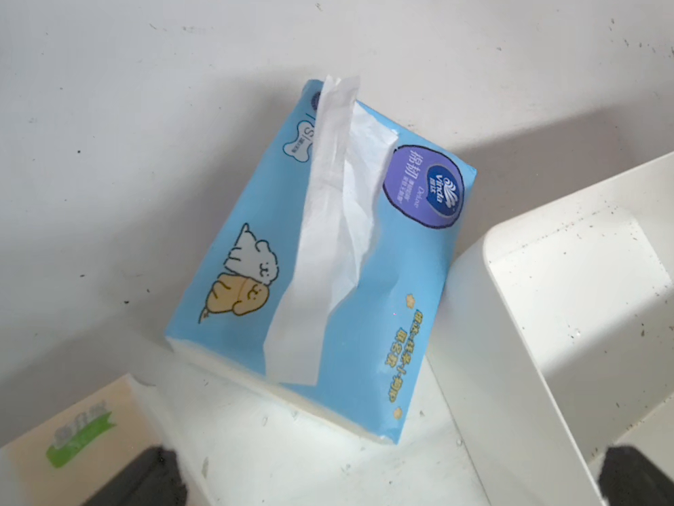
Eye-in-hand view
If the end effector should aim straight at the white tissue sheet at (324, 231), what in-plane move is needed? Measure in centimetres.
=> Left 2.5 centimetres and up 0.6 centimetres
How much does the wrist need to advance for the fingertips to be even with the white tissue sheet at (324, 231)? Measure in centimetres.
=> 8.1 centimetres
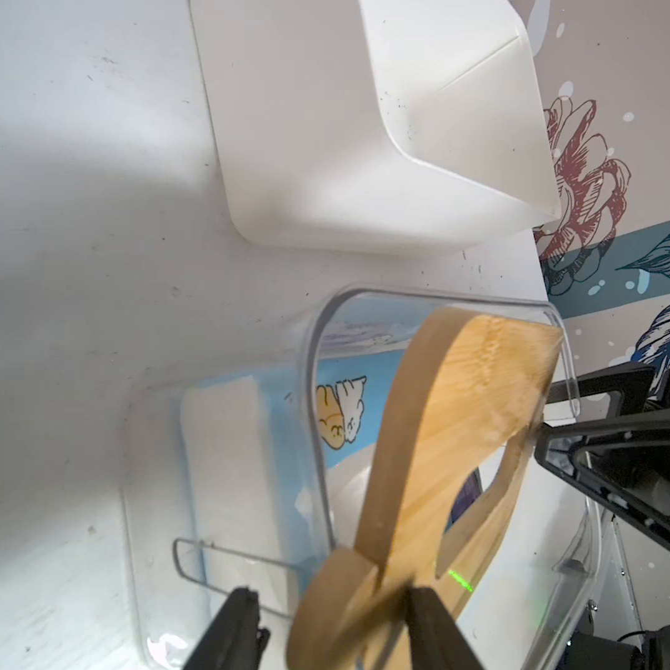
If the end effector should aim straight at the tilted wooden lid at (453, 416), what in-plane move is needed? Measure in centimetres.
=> Right 2.6 centimetres and up 3.5 centimetres
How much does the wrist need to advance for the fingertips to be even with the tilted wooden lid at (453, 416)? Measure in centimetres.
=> 1.9 centimetres
